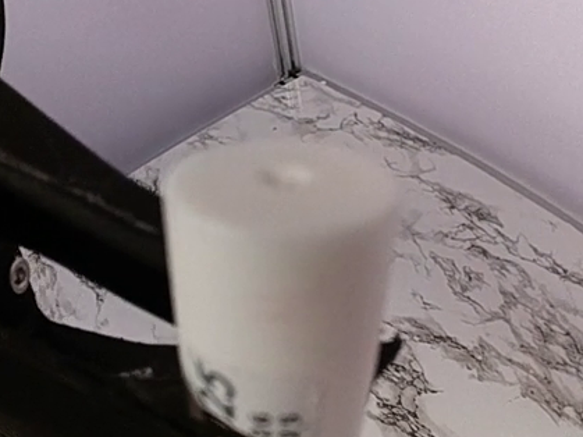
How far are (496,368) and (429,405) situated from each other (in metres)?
0.077

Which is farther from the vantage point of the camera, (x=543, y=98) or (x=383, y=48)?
(x=383, y=48)

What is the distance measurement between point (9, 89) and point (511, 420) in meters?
0.446

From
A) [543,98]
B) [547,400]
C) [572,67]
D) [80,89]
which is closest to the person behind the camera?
[547,400]

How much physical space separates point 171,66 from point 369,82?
31.1 cm

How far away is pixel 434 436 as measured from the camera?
0.380 metres

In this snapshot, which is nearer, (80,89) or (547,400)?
(547,400)

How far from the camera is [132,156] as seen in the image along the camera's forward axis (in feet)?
2.428

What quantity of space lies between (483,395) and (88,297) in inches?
17.58

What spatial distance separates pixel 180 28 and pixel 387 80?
0.326 metres

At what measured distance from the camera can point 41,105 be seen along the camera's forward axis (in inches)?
23.31

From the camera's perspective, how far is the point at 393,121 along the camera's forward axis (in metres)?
0.690

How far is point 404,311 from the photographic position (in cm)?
47.4

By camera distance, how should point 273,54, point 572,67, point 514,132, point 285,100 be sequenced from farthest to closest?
1. point 273,54
2. point 285,100
3. point 514,132
4. point 572,67

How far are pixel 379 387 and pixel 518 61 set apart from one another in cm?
40.3

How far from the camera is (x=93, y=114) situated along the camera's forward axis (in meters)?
0.657

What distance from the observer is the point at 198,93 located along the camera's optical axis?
771 millimetres

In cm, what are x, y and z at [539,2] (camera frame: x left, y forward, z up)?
(-27.4, 44.8, 24.0)

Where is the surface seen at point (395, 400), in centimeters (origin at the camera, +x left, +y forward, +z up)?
(-9.7, 40.9, -16.3)

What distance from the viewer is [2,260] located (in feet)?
0.243

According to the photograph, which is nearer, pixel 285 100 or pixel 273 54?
pixel 285 100

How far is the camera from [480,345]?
435 mm

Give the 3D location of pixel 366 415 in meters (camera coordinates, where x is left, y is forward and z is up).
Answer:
(-0.069, 0.403, -0.175)
